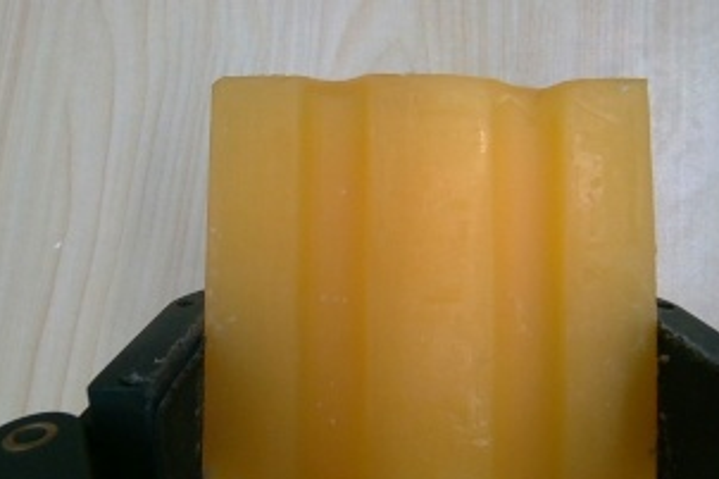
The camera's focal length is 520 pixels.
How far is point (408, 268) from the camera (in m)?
0.074
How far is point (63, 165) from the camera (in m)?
0.218
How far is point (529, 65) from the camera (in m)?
0.201
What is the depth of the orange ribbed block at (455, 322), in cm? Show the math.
Physical size: about 6.7 cm
Edges: (205, 322), (655, 322)
Size in the image = 655 - 205 = 450 px
Distance from the camera = focal length * physical size / size in the image = 520 * 6.7 / 450 = 7.7 cm
